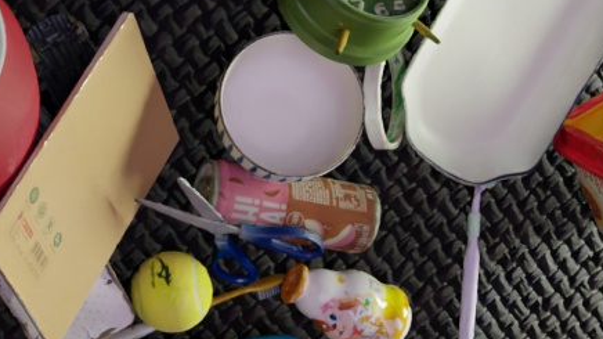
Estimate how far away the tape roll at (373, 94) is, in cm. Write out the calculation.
Edges: (390, 57), (393, 151)
True size: about 7.6 cm
Apparent size = sqrt((393 - 390)^2 + (151 - 57)^2) = 94 px
Focal length: about 1270 px
Depth = focal length * true size / apparent size = 1270 * 7.6 / 94 = 102.7 cm
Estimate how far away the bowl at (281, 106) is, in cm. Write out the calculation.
Edges: (288, 31), (288, 181)
True size: about 11.7 cm
Apparent size = 181 - 31 = 150 px
Depth = focal length * true size / apparent size = 1270 * 11.7 / 150 = 99.1 cm
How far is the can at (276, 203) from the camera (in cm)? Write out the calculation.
Edges: (194, 184), (381, 220)
True size: about 15.4 cm
Apparent size = sqrt((381 - 194)^2 + (220 - 184)^2) = 190 px
Depth = focal length * true size / apparent size = 1270 * 15.4 / 190 = 102.9 cm
